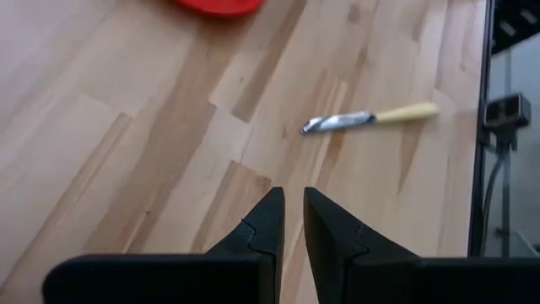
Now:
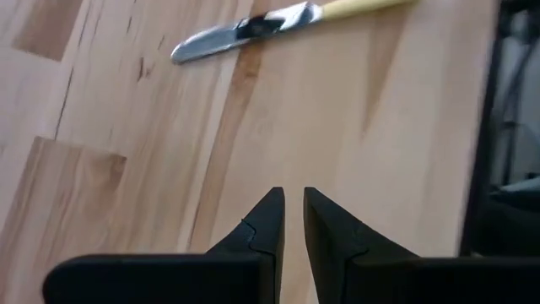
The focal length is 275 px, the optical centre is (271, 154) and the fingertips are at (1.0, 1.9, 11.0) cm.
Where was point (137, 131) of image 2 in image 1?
[278, 166]
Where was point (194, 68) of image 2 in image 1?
[309, 138]
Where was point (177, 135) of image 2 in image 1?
[297, 172]
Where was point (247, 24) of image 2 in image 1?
[337, 118]
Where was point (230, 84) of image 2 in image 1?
[327, 150]
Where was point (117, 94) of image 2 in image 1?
[271, 144]
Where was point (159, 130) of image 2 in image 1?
[289, 168]
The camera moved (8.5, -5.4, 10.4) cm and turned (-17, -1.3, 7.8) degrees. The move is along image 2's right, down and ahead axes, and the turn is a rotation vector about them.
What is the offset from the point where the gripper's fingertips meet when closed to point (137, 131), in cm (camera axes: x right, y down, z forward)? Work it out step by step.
Match in image 1: (278, 166)
Lens distortion: small
With the camera's turn undone = (278, 166) rotated by (17, 1.3, -7.8) degrees = (281, 82)
Shift in x = 281 - 137 = 144 px
Pixels from centre = 281 - 271 = 10 px
Depth = (focal length * move right - pixels from centre * move ahead) / shift = (275 * 8.5 - 10 * 10.4) / 144 = (2337.5 - 104) / 144 = 2233.5 / 144 = 15.5 cm
Right of the camera = (x - centre x) * depth / focal length = (137 - 271) * 15.5 / 275 = -7.6 cm
Down from the camera = (y - centre y) * depth / focal length = (131 - 154) * 15.5 / 275 = -1.3 cm
Offset = (right, down, depth) - fingertips = (-7.6, -1.3, 15.5) - (1.0, 1.9, 11.0) = (-8.6, -3.2, 4.5) cm
Is that point where the fingertips would close? no
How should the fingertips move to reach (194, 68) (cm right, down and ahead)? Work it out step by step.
Match in image 1: (309, 138)
Lens distortion: small
With the camera's turn undone = (309, 138) rotated by (17, 1.3, -7.8) degrees = (310, 46)
Shift in x = 310 - 194 = 116 px
Pixels from centre = 310 - 271 = 39 px
Depth = (focal length * move right - pixels from centre * move ahead) / shift = (275 * 8.5 - 39 * 10.4) / 116 = (2337.5 - 405.6) / 116 = 1931.9 / 116 = 16.7 cm
Right of the camera = (x - centre x) * depth / focal length = (194 - 271) * 16.7 / 275 = -4.7 cm
Down from the camera = (y - centre y) * depth / focal length = (68 - 154) * 16.7 / 275 = -5.2 cm
Offset = (right, down, depth) - fingertips = (-4.7, -5.2, 16.7) - (1.0, 1.9, 11.0) = (-5.7, -7.1, 5.7) cm
Is that point where the fingertips would close? no
